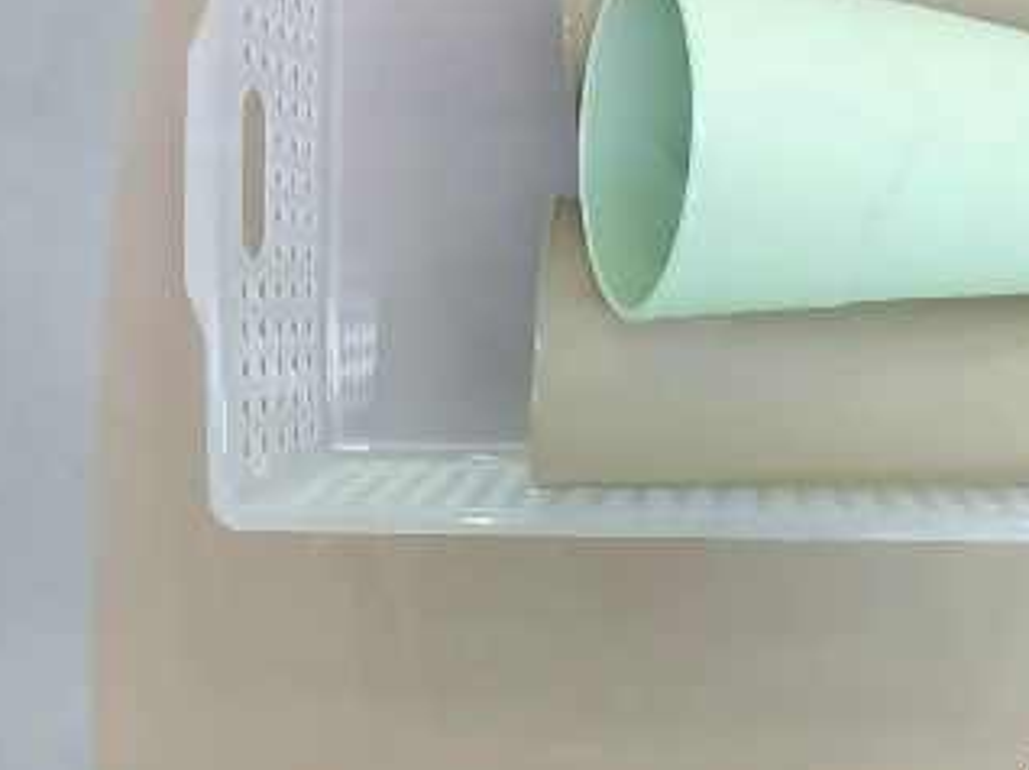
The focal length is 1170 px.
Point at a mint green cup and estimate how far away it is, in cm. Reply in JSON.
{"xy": [800, 143], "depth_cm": 25.4}
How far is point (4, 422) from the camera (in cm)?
126.9
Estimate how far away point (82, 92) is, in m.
1.214
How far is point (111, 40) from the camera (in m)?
1.205
